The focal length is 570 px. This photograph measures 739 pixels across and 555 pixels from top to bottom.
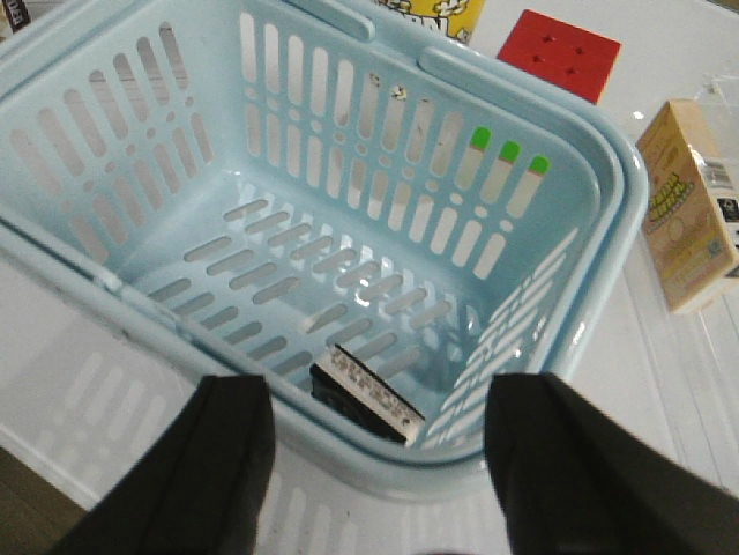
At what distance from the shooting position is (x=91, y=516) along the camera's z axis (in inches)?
2.99

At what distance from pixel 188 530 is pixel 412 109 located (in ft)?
1.020

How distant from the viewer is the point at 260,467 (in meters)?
0.101

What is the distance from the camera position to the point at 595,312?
24.4cm

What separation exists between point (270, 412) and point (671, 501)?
0.070 metres

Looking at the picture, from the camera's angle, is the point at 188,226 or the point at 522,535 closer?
the point at 522,535

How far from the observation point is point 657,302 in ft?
1.528

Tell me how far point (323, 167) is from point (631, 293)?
270 millimetres

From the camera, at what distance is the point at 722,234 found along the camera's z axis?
0.398 m

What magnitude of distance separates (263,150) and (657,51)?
452 millimetres

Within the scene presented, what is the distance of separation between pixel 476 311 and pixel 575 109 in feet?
0.599

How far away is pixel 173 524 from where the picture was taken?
74mm

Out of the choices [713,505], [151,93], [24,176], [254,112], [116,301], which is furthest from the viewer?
[254,112]

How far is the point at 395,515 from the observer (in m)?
0.369

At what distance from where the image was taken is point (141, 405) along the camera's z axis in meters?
0.390

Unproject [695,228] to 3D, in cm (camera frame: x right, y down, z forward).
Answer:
(24.4, -2.6, 42.5)

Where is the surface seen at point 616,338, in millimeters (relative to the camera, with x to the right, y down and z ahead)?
(195, 58, 447)

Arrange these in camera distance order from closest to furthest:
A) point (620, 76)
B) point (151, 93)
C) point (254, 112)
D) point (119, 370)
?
point (151, 93) → point (119, 370) → point (254, 112) → point (620, 76)

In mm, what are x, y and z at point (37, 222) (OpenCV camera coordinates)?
(-192, -24, 335)

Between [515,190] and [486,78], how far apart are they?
0.241ft

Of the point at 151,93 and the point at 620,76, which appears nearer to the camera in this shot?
the point at 151,93

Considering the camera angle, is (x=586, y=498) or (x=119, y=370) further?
(x=119, y=370)

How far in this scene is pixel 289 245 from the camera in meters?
0.456
